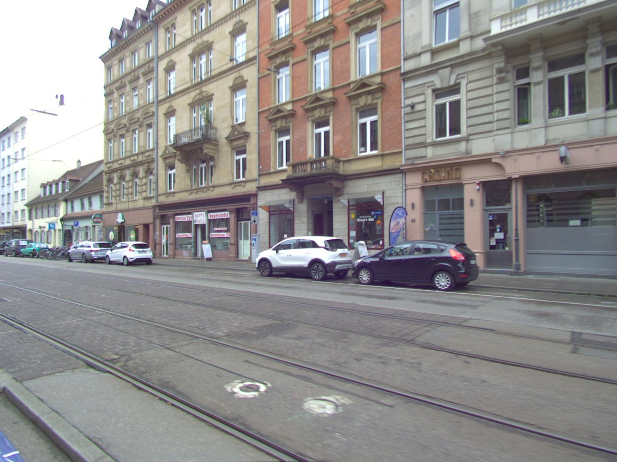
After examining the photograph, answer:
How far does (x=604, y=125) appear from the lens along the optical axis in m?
12.8

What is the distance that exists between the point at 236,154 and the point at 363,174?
32.6ft

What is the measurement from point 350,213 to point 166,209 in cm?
1617

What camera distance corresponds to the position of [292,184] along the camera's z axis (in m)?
19.7

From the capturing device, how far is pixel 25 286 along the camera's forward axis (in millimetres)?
11103

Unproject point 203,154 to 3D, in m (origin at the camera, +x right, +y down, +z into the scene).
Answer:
(-7.20, -5.05, 25.84)

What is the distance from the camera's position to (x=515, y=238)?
14.3 metres

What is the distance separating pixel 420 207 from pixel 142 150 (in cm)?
2387

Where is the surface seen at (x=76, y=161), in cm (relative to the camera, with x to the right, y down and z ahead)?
(-3458, -1017, 5535)

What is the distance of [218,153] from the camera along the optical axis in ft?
81.3

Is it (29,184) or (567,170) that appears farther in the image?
(29,184)

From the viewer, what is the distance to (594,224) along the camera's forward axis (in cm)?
1315

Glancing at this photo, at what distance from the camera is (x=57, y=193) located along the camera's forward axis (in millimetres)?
46916

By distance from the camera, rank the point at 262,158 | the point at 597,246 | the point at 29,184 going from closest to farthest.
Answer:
1. the point at 597,246
2. the point at 262,158
3. the point at 29,184

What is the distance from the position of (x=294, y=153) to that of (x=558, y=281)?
13.3m

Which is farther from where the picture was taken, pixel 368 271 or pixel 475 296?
pixel 368 271

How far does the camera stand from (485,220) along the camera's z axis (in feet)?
49.6

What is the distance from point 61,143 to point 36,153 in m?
3.72

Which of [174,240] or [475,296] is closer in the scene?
[475,296]

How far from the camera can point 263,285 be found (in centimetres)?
1157

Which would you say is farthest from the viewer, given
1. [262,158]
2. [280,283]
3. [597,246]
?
[262,158]

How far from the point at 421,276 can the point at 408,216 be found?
554 centimetres

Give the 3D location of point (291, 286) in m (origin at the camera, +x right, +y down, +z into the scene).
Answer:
(-0.52, 1.60, 11.38)
